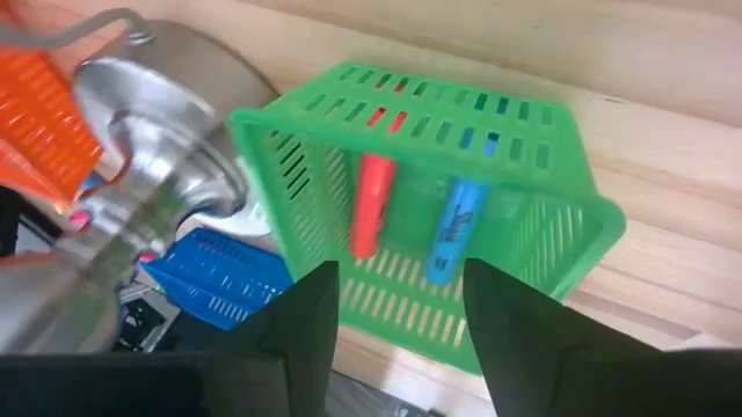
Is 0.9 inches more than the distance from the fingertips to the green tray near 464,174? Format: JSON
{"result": false}

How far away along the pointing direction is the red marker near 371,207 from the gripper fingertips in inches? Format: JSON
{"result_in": 3.1}

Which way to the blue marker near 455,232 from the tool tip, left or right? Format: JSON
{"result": "right"}

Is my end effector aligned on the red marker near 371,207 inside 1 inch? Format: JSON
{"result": true}

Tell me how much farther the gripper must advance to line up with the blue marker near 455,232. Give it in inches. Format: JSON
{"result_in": 2.6}

